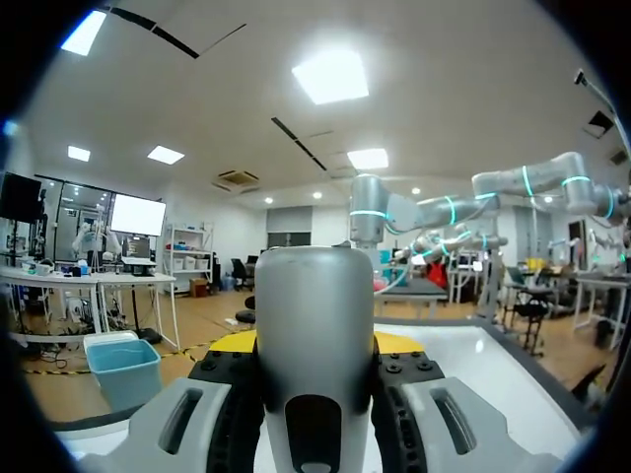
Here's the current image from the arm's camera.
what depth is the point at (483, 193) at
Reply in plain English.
The camera is separated from the point at (483, 193) by 556 mm.

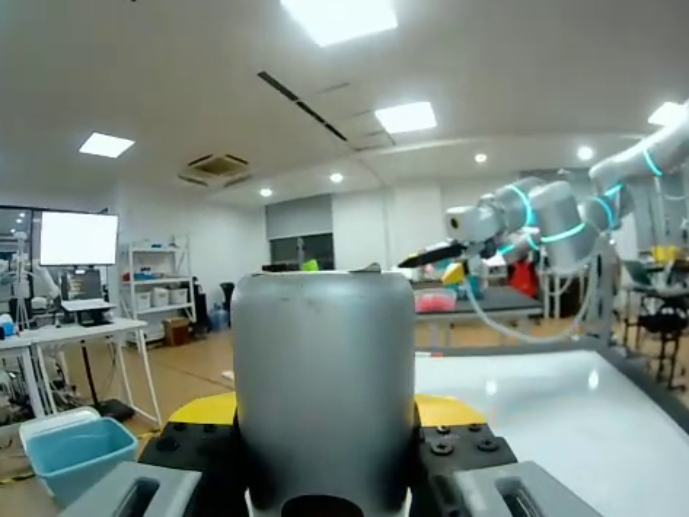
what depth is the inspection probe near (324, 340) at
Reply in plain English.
The camera is separated from the inspection probe near (324, 340) by 72 mm.

